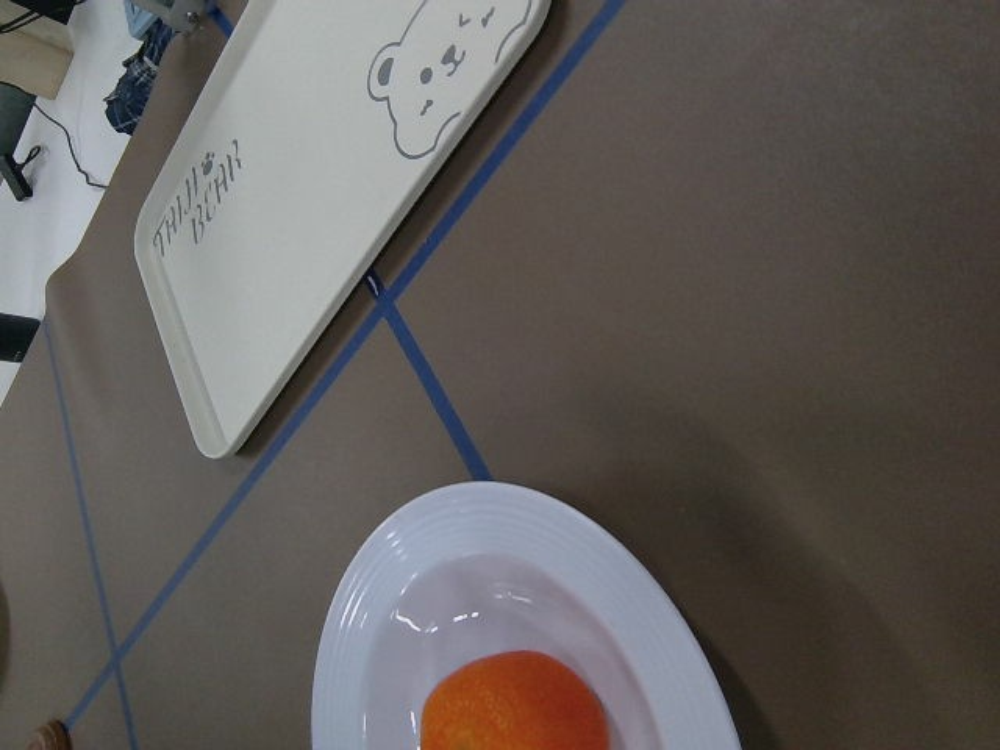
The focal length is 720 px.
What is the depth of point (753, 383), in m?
0.269
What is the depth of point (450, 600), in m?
0.324
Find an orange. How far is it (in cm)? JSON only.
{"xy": [516, 699], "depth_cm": 26.5}
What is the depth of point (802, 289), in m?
0.262
